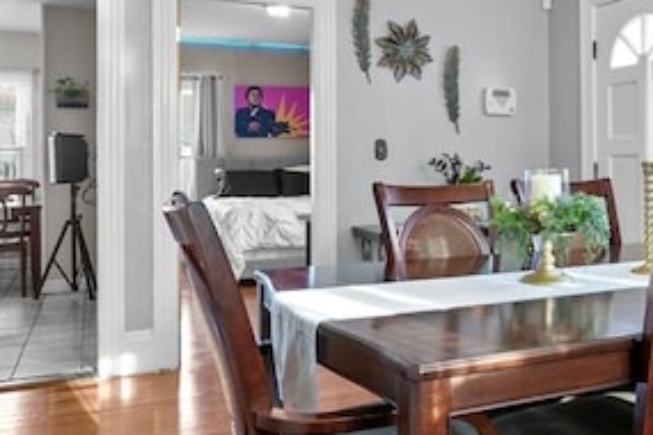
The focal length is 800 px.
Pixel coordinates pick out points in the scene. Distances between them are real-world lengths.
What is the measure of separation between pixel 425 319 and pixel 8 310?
539 centimetres

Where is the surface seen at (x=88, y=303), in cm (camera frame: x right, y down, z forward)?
(-181, 67, 660)

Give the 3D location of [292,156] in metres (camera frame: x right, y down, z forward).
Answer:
(-0.38, -0.74, 9.88)

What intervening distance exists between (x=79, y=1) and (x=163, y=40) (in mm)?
2923

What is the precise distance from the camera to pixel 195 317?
6.07m

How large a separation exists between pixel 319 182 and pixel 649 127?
9.42 ft

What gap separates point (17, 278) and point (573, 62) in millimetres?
5563

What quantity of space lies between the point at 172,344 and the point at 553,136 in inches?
105

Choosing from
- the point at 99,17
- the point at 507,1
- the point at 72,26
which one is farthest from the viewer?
the point at 72,26

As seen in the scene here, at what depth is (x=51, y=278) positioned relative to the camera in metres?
7.26

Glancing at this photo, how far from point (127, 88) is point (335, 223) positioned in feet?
4.34

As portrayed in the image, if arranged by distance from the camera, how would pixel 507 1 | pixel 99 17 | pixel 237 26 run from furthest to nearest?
pixel 237 26 → pixel 507 1 → pixel 99 17

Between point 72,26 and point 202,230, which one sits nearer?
point 202,230

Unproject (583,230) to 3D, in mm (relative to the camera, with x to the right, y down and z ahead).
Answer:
(635, 31, 1903)

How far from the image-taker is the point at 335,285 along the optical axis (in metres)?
2.12

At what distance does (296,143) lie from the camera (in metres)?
9.91

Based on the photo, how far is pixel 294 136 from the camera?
9.88 meters

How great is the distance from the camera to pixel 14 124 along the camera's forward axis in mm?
9073

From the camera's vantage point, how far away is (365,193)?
4.75 m

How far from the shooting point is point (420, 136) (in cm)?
485

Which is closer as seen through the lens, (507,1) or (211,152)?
(507,1)

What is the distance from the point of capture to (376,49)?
15.5ft

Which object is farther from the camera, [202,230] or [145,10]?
[145,10]
